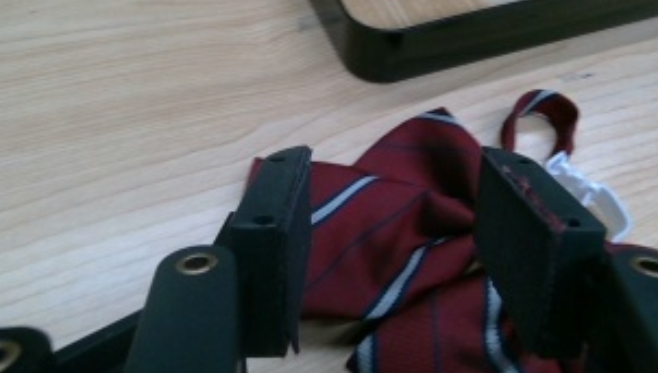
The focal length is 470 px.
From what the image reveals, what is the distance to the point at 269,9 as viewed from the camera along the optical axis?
0.232 meters

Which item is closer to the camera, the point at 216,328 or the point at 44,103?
the point at 216,328

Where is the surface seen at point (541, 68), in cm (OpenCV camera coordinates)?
(10.0, -5.6, 21.6)

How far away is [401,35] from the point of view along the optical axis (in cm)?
18.4

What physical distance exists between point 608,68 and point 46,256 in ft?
0.815

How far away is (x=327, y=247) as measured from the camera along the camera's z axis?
0.504ft

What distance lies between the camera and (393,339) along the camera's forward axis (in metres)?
0.134

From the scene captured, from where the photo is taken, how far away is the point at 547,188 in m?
0.082

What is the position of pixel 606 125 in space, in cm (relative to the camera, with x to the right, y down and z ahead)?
(12.1, -2.7, 19.9)

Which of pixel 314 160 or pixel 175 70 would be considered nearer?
pixel 314 160

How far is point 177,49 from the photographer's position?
0.710ft

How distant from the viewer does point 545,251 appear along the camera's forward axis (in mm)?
72

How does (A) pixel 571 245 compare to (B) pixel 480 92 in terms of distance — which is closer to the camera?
(A) pixel 571 245

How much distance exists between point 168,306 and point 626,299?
5.9 cm

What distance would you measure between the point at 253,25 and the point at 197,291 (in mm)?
187

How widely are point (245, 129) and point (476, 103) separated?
100mm

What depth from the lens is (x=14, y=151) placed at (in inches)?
7.32
